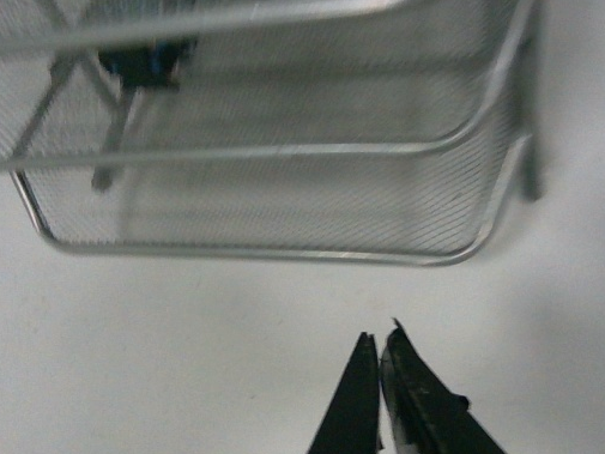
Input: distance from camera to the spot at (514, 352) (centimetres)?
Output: 20.6 cm
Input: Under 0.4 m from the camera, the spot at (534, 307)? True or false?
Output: true
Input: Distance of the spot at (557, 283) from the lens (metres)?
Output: 0.214 m
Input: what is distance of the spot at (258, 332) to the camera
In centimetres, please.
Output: 24.4 cm
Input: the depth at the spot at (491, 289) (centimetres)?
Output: 22.0 cm
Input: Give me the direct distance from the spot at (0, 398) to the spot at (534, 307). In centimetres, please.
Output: 28.8 cm
